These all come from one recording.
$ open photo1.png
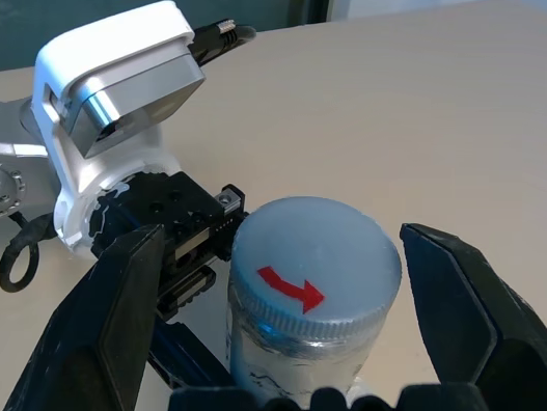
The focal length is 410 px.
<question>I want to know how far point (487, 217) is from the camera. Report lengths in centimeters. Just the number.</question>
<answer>44.0</answer>
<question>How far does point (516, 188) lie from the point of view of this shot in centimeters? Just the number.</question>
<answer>48.0</answer>
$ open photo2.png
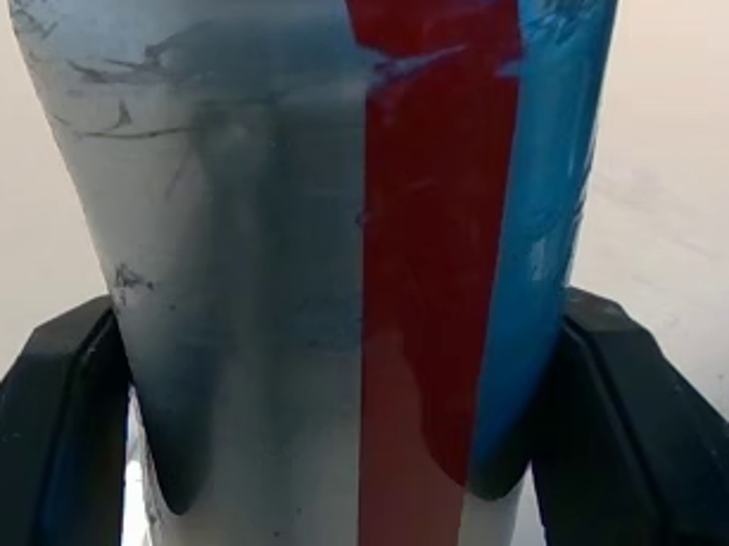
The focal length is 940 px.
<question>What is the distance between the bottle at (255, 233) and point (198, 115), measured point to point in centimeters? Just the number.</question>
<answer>1.3</answer>
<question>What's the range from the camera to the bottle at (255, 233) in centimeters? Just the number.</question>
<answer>8.4</answer>
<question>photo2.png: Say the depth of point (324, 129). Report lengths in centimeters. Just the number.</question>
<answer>7.8</answer>
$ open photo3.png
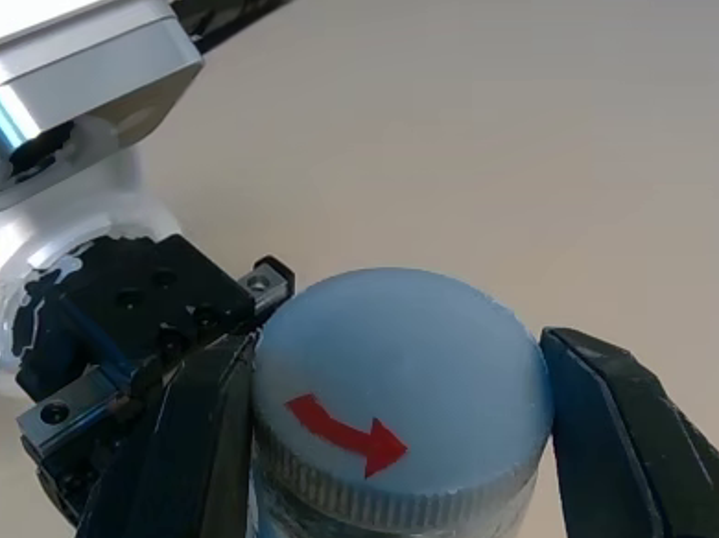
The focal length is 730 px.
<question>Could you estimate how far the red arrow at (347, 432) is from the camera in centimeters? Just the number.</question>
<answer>11.0</answer>
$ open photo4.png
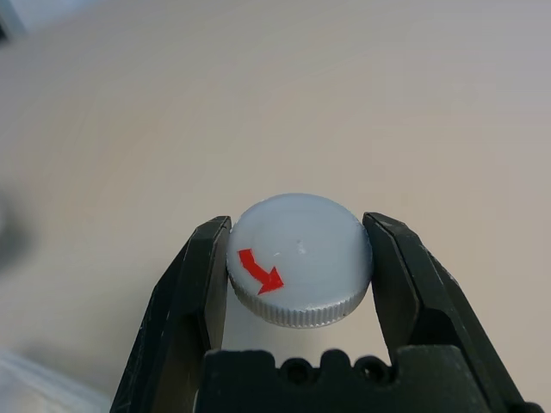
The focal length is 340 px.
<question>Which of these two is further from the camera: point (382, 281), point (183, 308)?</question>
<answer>point (382, 281)</answer>
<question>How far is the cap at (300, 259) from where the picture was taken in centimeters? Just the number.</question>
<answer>11.1</answer>
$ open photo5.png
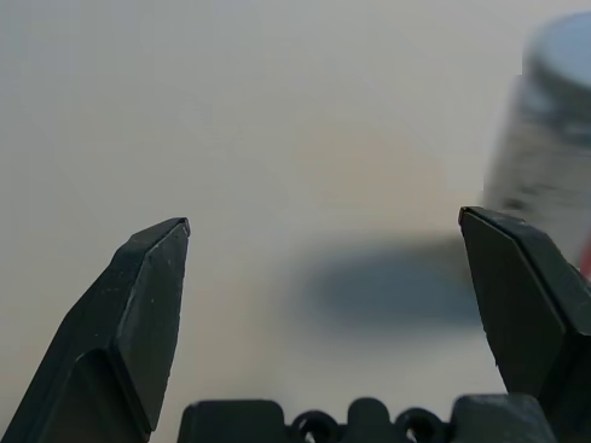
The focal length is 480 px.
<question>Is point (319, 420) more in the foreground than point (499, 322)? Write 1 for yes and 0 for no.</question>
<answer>1</answer>
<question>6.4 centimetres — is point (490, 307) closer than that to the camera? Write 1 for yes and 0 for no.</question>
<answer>0</answer>
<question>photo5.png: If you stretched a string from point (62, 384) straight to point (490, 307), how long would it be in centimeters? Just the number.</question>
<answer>8.5</answer>
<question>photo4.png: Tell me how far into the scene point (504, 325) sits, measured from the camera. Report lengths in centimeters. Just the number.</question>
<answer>20.1</answer>
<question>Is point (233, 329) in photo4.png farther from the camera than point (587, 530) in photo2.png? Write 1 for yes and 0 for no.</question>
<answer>1</answer>
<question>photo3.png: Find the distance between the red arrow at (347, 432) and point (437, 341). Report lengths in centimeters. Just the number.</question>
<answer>2.3</answer>
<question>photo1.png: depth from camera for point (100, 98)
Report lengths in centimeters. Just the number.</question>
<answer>12.6</answer>
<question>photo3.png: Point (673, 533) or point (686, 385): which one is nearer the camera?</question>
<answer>point (673, 533)</answer>
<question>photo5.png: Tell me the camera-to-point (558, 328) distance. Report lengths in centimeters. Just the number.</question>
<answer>7.9</answer>
